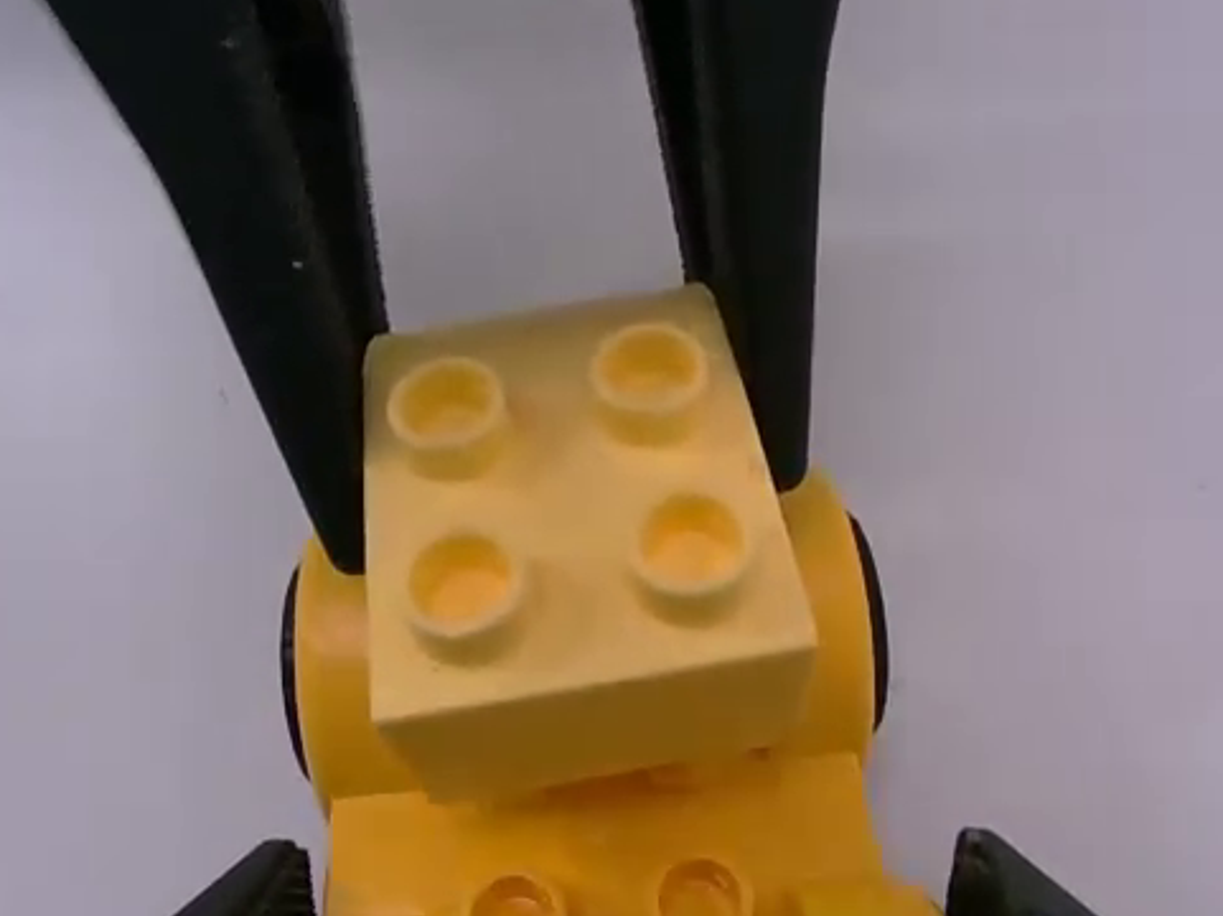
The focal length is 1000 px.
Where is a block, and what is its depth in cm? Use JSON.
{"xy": [586, 589], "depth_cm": 7.8}
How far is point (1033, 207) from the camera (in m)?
0.18
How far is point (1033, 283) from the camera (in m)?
0.17
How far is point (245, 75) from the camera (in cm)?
7.3
